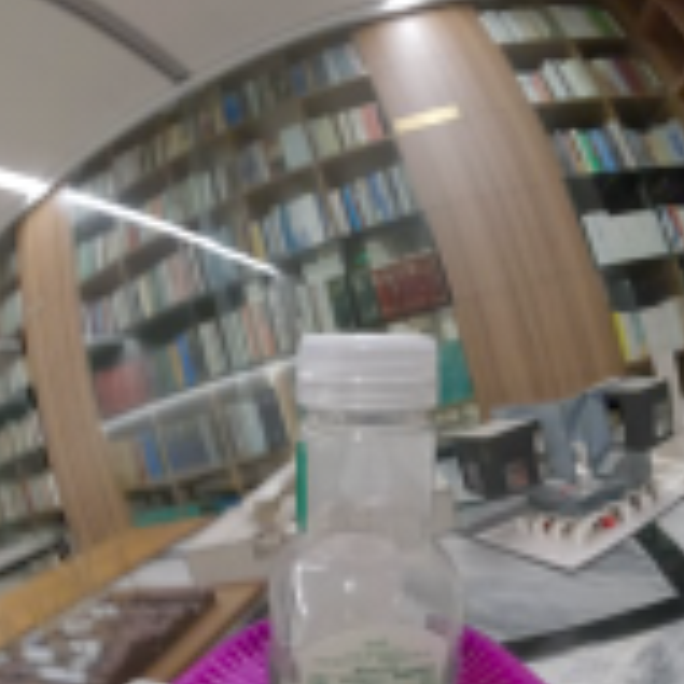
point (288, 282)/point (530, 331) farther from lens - Point (288, 282).
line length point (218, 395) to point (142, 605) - 2.0 m.
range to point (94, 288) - 2.9 m.
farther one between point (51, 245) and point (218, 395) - Point (51, 245).
